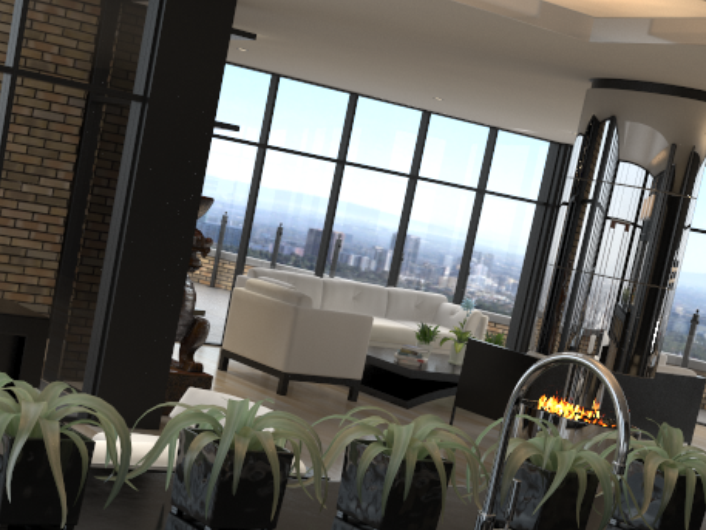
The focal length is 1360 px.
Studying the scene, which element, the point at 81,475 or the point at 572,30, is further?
the point at 572,30

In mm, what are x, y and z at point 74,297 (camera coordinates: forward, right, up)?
(8254, -1701, -194)

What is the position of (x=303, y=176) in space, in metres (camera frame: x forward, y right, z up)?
(13.99, -0.51, 0.88)

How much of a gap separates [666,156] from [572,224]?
74 centimetres

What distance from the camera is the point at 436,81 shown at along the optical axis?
37.5 ft

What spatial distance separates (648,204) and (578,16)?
6421 mm

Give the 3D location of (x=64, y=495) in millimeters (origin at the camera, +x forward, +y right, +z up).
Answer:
(1999, -433, -344)

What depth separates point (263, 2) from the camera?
27.8 feet

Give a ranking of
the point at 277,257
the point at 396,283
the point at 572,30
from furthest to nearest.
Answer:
1. the point at 396,283
2. the point at 277,257
3. the point at 572,30

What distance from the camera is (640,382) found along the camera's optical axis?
1141 cm

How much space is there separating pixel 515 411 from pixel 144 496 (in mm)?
680

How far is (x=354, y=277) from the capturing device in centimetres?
1459

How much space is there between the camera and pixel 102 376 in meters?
8.33

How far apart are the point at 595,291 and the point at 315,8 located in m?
2.58

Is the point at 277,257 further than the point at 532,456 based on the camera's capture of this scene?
Yes

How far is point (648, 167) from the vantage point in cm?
897

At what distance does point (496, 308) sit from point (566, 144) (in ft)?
6.56

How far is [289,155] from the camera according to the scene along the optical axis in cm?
1386

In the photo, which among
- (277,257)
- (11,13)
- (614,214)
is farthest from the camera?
(277,257)

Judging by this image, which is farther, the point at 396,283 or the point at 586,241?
the point at 396,283

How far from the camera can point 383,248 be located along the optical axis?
14.8 m

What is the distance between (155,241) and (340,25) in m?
1.85

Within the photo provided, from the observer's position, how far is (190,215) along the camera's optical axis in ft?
28.0
